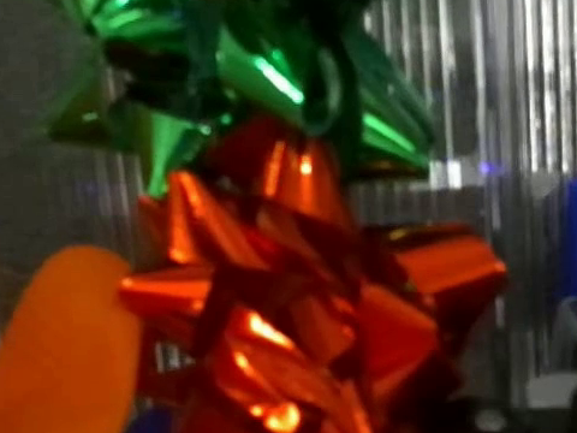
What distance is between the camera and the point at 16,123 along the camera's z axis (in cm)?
20.2

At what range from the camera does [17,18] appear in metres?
0.201

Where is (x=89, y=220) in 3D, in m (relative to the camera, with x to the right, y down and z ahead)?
(-0.042, 0.001, 0.202)

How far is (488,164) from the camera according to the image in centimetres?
18.0

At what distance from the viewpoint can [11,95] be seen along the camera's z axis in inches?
7.96

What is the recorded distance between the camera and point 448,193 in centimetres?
18.3

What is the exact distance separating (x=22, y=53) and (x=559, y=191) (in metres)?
0.116

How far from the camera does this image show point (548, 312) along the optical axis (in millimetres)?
179

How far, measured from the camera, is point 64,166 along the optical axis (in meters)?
0.202

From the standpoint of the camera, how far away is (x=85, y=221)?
202 millimetres

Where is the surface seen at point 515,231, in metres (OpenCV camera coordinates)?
(0.047, 0.003, 0.179)

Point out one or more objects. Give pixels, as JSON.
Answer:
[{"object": "shiny red foil bow", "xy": [298, 325]}, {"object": "shiny green foil bow", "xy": [215, 12]}]
